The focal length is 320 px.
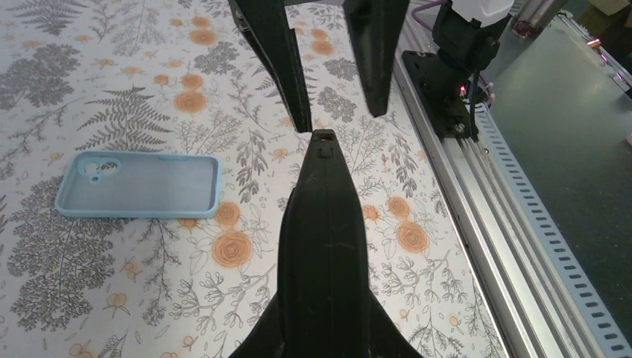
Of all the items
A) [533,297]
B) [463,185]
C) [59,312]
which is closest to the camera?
[59,312]

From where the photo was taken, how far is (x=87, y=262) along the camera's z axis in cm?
29.2

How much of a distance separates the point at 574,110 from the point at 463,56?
0.328 m

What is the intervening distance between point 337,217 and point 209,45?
1.688ft

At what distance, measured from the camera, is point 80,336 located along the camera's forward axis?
260 mm

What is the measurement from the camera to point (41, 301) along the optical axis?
0.268 meters

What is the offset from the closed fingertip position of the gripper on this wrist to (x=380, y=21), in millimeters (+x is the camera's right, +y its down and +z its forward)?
(28, -108, 55)

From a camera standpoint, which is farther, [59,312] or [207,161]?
[207,161]

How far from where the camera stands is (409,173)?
0.434m

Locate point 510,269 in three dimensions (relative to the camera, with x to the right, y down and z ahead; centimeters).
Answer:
(22.8, 10.8, 37.6)

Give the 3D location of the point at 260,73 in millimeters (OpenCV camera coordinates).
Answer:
(-86, -158, 486)

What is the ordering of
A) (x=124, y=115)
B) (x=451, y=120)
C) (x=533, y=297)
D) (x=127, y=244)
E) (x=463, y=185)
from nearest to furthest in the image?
1. (x=127, y=244)
2. (x=533, y=297)
3. (x=124, y=115)
4. (x=463, y=185)
5. (x=451, y=120)

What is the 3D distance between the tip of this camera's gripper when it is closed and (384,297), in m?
0.260

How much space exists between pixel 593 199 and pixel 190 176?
1.838ft

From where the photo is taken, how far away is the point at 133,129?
0.384 metres

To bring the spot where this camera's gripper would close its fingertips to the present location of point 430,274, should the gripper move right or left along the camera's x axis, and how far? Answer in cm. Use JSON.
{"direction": "right", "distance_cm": 12.3}

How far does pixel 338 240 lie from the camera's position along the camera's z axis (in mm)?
62

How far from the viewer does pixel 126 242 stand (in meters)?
0.309

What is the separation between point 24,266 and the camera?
28.0cm

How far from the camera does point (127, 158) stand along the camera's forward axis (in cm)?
35.4

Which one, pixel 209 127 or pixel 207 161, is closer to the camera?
pixel 207 161

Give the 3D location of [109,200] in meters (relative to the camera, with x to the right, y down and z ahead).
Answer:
(-0.211, 0.022, 0.325)

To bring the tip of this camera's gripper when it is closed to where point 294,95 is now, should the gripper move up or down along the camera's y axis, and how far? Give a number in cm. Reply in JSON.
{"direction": "up", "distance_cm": 7.4}

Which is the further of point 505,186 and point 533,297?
point 505,186

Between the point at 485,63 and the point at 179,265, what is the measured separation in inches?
18.32

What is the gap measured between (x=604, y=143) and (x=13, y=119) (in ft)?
2.831

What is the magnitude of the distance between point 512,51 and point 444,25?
344 mm
